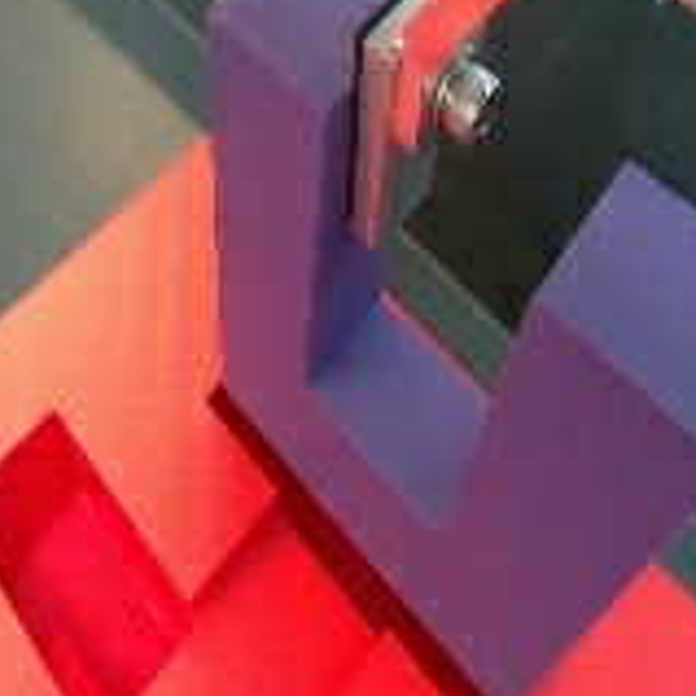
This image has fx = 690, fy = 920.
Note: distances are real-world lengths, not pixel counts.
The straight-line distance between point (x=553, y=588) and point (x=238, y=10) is ten centimetres.
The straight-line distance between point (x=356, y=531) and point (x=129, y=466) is seven centimetres.
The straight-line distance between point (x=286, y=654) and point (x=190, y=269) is ten centimetres.
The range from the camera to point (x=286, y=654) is nineteen centimetres.
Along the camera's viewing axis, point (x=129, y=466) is twenty centimetres out.
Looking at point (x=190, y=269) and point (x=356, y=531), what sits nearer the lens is point (x=356, y=531).
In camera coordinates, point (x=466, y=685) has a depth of nineteen centimetres.
